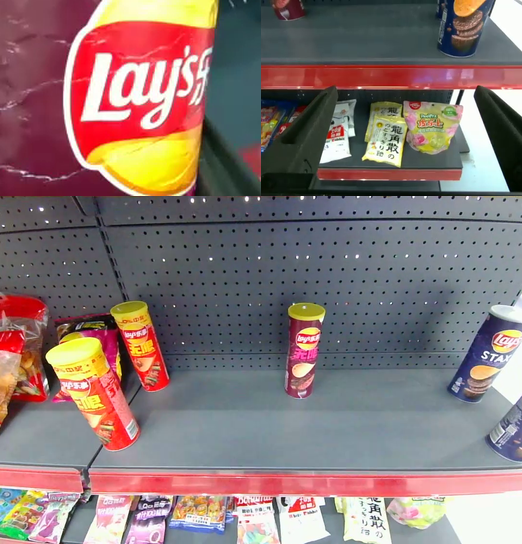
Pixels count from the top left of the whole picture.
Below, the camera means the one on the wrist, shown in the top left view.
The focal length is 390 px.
the spot at pixel x=247, y=16 depth	26.3 inches
depth reading for the spot at pixel x=229, y=120	18.1 inches
dist the spot at pixel x=225, y=124 to the spot at pixel x=247, y=72	4.3 inches
depth of the spot at pixel x=225, y=124	17.9 inches
depth at the spot at pixel x=240, y=31	24.8 inches
sensor-to-spot at pixel x=223, y=117 distance	18.4 inches
camera range to the spot at pixel x=247, y=72	21.0 inches
